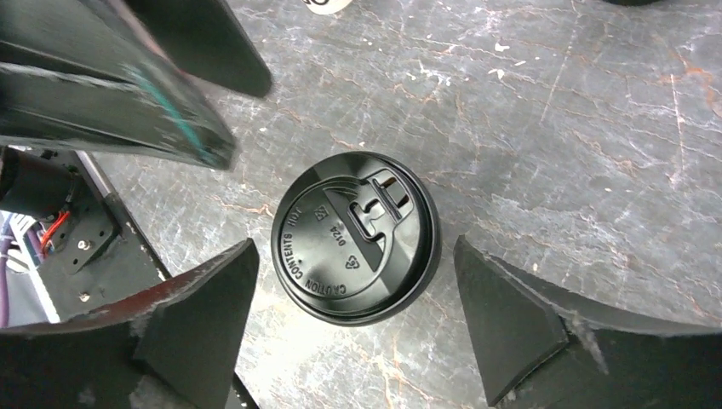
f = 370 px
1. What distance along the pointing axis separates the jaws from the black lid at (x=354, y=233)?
2 centimetres ahead.
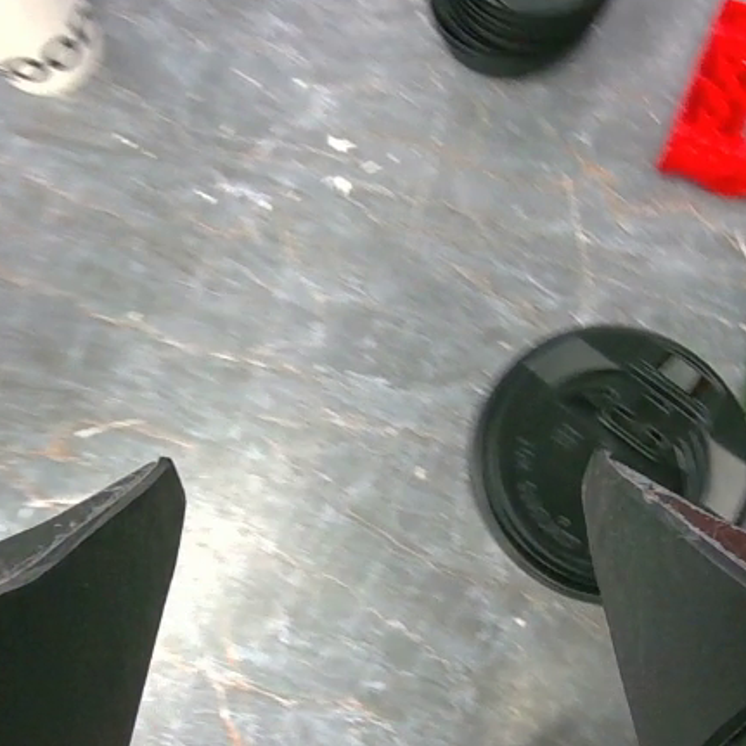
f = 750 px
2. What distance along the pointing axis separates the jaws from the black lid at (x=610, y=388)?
7 centimetres ahead.
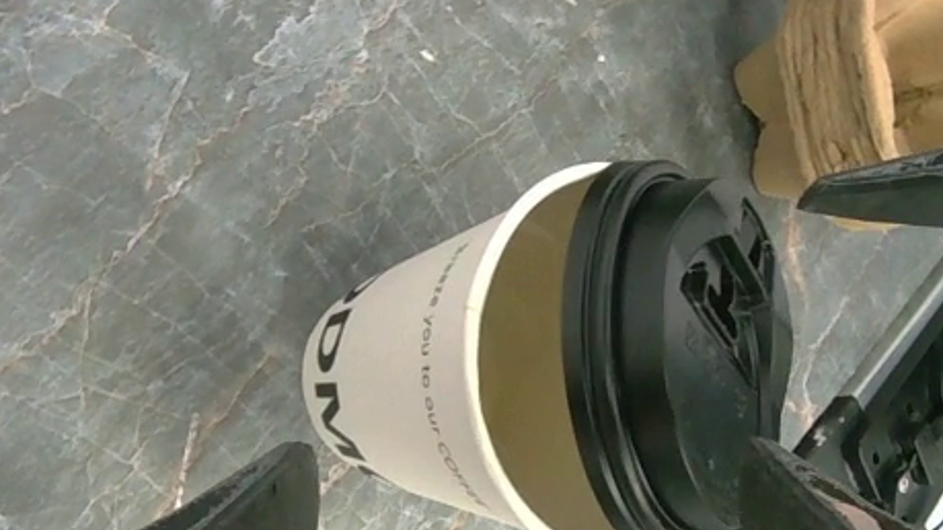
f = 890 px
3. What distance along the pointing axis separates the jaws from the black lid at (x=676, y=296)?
4 centimetres ahead.
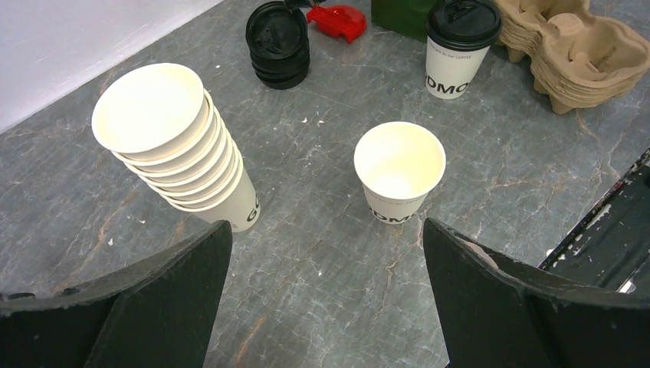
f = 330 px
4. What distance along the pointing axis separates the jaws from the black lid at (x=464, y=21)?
32 centimetres ahead.
